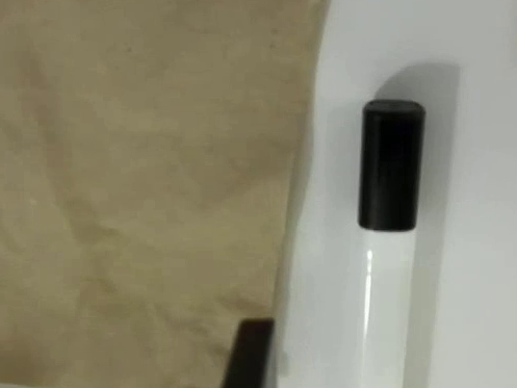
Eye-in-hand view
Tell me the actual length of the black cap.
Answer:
4 cm
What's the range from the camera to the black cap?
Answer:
21 cm
